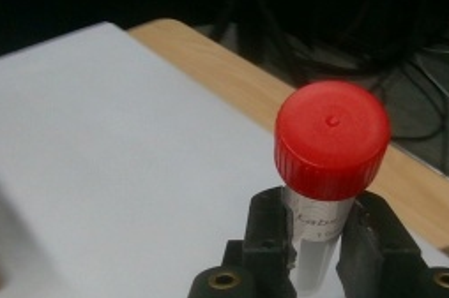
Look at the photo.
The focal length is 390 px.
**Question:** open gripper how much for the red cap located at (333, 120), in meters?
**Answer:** 0.017 meters

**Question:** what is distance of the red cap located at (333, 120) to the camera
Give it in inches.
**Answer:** 2.3 inches

